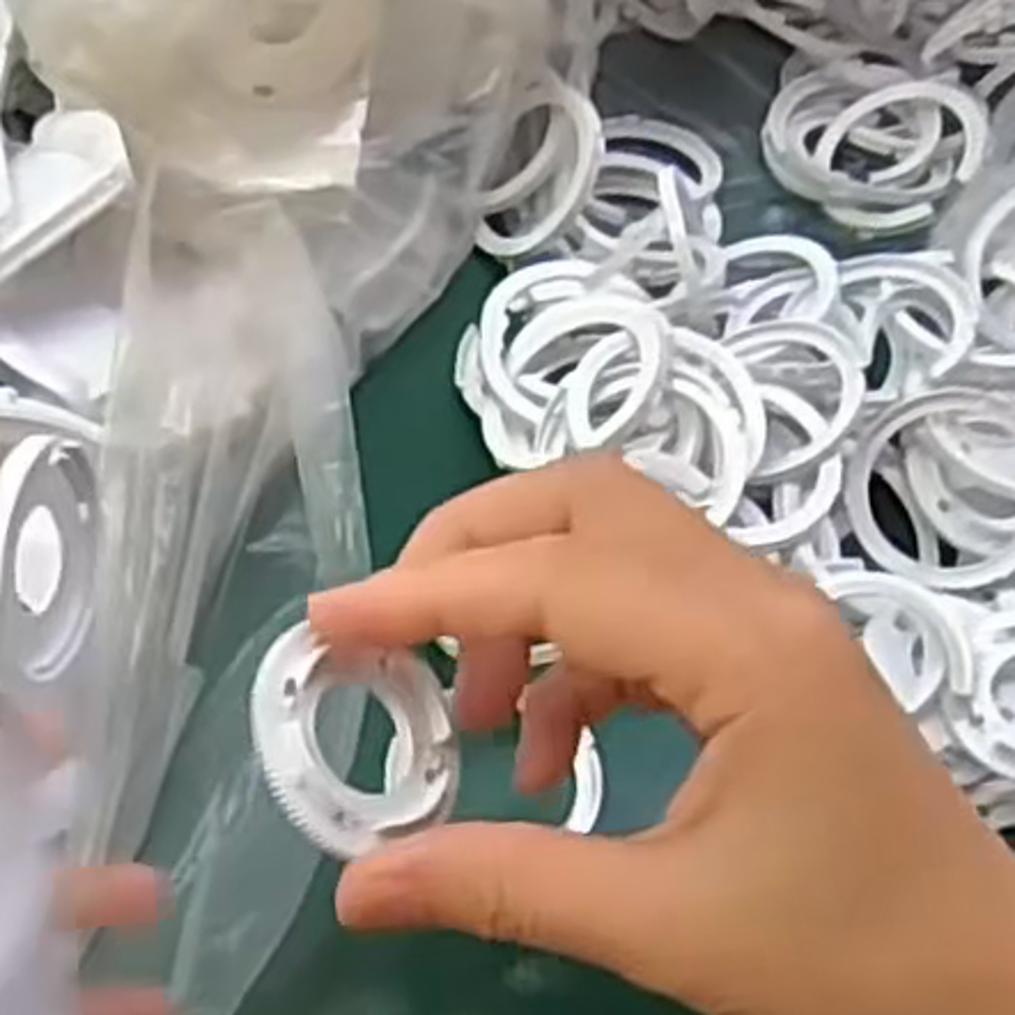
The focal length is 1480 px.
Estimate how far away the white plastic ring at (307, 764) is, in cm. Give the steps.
Opposite edges: (308, 622), (310, 843)
Actual span ≈ 3.9 cm
Span in the image = sqrt((310 - 308)^2 + (843 - 622)^2) = 221 px
Depth = focal length * actual span / span in the image = 1480 * 3.9 / 221 = 26.1 cm
